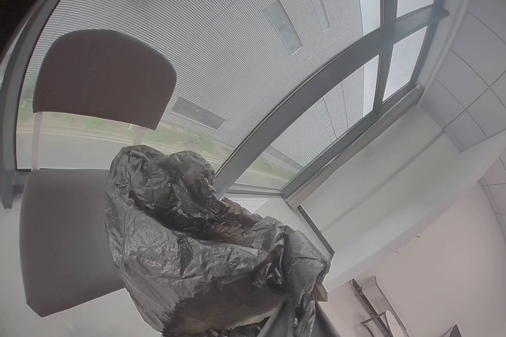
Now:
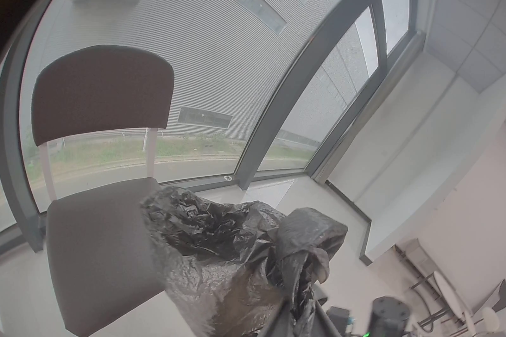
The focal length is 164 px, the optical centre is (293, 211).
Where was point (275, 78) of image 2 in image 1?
[276, 97]
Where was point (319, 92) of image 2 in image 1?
[314, 120]
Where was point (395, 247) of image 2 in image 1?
[352, 282]
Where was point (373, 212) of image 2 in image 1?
[336, 245]
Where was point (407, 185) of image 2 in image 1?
[375, 225]
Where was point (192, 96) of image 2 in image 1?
[192, 90]
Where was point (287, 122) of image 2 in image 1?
[278, 140]
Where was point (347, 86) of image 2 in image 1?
[342, 121]
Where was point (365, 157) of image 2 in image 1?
[341, 190]
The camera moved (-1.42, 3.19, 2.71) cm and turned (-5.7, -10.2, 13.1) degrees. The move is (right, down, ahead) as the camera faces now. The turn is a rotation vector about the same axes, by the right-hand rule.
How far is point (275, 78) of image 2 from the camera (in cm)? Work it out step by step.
Match in image 1: (276, 97)
Lens distortion: too large to triangulate
Depth ~ 93.4 cm
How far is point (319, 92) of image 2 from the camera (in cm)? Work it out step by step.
Match in image 1: (314, 120)
Lens distortion: too large to triangulate
Depth ~ 136.9 cm
